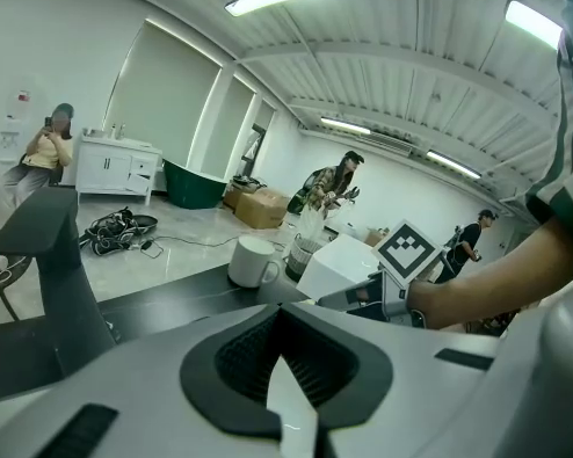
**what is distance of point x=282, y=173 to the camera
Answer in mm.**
5137 millimeters.

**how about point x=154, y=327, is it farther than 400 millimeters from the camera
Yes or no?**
no

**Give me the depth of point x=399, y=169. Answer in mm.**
Its depth is about 3864 millimeters.

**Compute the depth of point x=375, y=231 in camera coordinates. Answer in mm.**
Roughly 4117 millimeters.

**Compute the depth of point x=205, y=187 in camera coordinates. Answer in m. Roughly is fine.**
About 2.57 meters from the camera.

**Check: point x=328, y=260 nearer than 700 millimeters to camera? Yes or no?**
no

